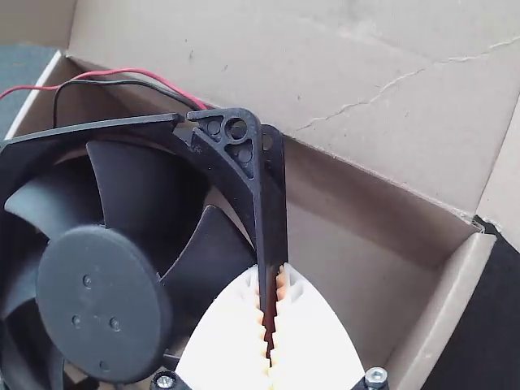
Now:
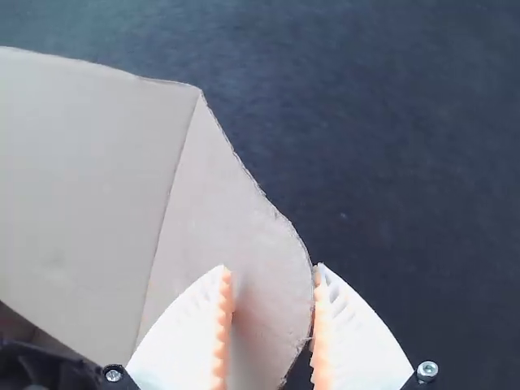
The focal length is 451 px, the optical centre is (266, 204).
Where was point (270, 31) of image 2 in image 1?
out of view
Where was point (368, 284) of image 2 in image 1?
out of view
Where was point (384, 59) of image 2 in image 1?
out of view
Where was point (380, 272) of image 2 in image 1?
out of view
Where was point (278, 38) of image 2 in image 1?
out of view
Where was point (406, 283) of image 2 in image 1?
out of view
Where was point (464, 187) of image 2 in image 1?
out of view
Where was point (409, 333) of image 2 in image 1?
out of view
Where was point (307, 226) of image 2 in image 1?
out of view
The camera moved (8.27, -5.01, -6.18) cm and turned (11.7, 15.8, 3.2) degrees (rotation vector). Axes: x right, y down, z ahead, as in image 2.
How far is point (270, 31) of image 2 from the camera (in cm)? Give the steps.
Same point in image 1: out of view, so can't triangulate
Estimated depth ≈ 40.3 cm
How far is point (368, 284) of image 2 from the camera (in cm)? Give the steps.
Same point in image 1: out of view, so can't triangulate
Estimated depth ≈ 29.1 cm
